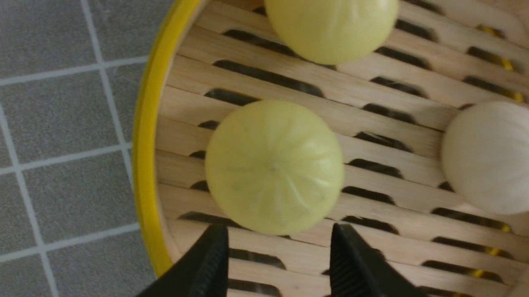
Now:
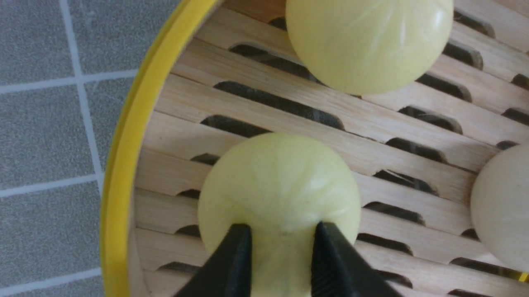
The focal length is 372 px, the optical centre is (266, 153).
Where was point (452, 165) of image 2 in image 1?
[422, 125]
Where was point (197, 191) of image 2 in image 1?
[205, 151]
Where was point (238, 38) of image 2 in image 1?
[229, 25]
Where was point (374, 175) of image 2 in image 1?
[355, 136]
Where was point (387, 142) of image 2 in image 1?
[363, 108]
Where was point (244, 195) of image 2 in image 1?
[239, 147]
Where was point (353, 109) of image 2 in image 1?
[331, 79]
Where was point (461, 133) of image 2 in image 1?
[428, 97]
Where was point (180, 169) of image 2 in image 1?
[189, 134]
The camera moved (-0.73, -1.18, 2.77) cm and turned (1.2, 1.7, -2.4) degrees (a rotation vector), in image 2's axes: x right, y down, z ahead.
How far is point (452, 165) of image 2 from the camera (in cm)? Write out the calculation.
Same point in image 1: (422, 125)
Lens distortion: small
With the camera's turn undone = (422, 125) rotated by (-1.2, -1.7, 2.4) degrees = (410, 139)
Shift in x = 410 - 452 = -42 px
Pixels from centre = 410 - 266 = 144 px
Depth = (focal length * move right - pixels from centre * move ahead) / shift = (372 * (-0.73) - 144 * 2.77) / (-42) = (-271.56 - 398.88) / (-42) = -670.44 / (-42) = 16.0 cm
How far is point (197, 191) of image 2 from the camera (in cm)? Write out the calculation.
Same point in image 1: (205, 151)
Lens distortion: small
With the camera's turn undone = (205, 151) rotated by (-1.2, -1.7, 2.4) degrees = (194, 156)
Shift in y = 156 - 191 = -35 px
Pixels from centre = 156 - 153 = 3 px
Depth = (focal length * move down - pixels from centre * move ahead) / shift = (372 * (-1.18) - 3 * 2.77) / (-35) = (-438.96 - 8.31) / (-35) = -447.27 / (-35) = 12.8 cm
